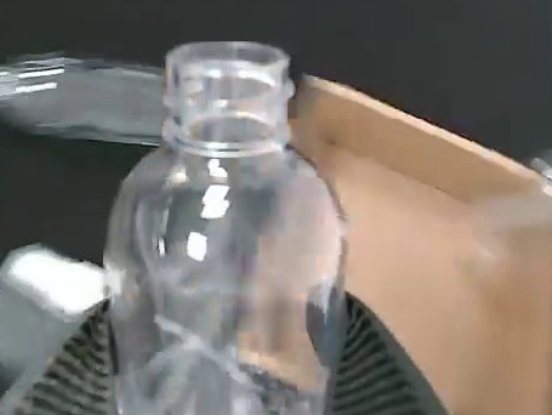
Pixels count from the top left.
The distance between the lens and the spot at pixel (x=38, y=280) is two hundred eighty-one millimetres.
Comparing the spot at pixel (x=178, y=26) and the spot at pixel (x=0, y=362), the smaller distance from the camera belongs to the spot at pixel (x=0, y=362).
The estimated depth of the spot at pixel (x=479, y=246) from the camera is three hundred fifty-four millimetres.
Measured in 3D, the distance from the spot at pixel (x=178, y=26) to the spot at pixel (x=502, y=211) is two hundred thirty-six millimetres.
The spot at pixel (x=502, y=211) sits three hundred fifty-nine millimetres from the camera.
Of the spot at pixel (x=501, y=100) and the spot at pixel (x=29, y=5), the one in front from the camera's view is the spot at pixel (x=29, y=5).
